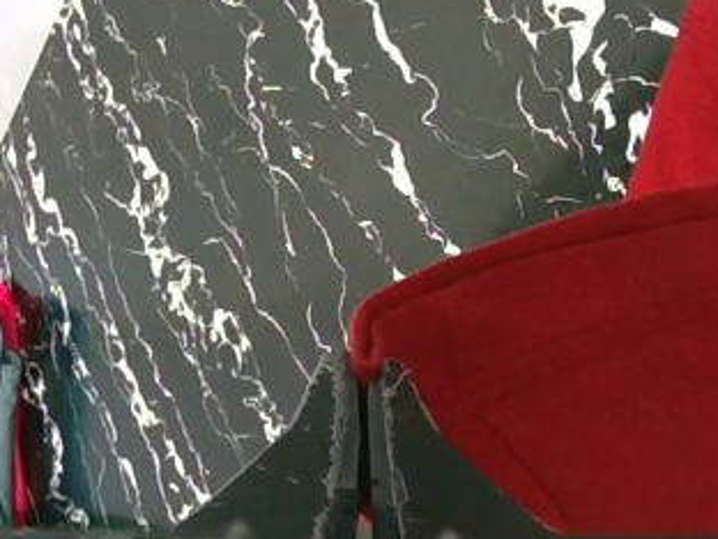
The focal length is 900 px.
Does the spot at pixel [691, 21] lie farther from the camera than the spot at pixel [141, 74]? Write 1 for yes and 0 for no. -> 0
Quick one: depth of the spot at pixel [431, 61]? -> 17.5 inches
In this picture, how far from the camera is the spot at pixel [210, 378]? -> 24.0 inches
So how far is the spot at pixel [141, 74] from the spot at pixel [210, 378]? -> 8.7 inches
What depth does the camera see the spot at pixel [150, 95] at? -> 25.1 inches
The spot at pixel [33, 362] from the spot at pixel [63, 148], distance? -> 8.0 inches
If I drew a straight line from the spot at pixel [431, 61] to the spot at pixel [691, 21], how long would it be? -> 5.7 inches
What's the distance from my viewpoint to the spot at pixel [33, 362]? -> 32.1 inches
